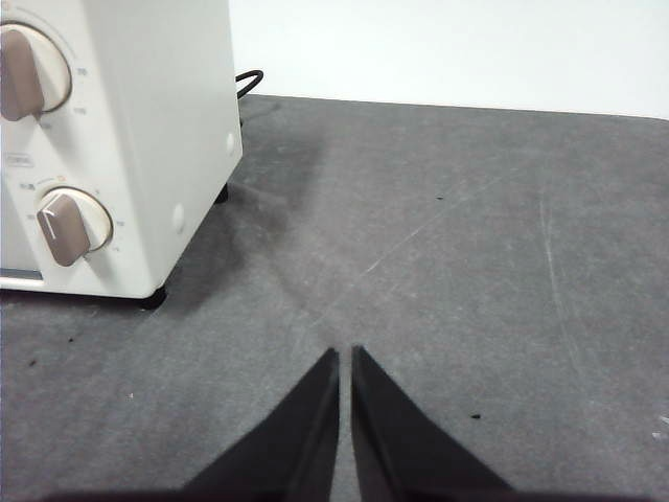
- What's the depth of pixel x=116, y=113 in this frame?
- It's about 21.3 cm away.
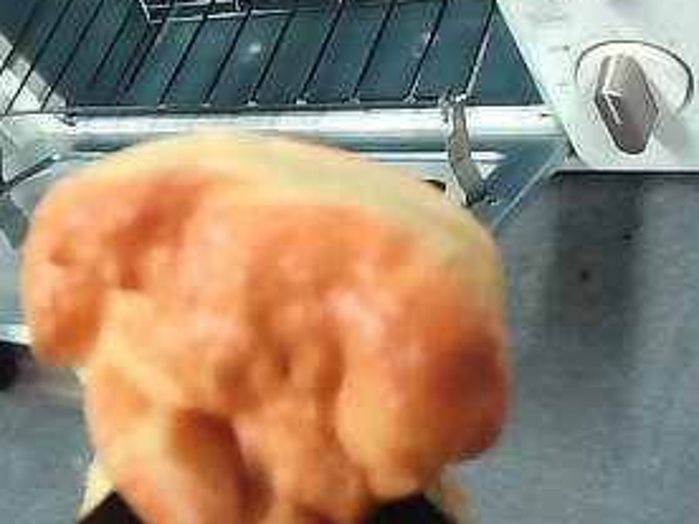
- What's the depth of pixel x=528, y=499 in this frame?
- It's about 40.2 cm away.
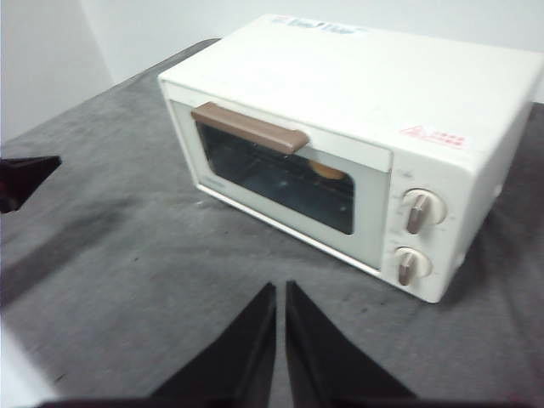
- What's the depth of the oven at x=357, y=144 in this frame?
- It's about 32.4 cm away.
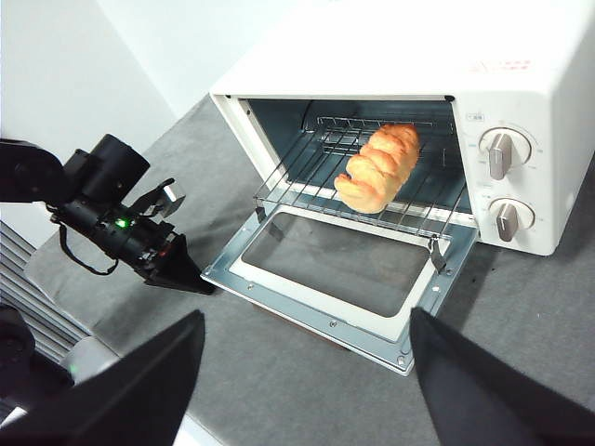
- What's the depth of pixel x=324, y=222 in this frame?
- It's about 55.9 cm away.
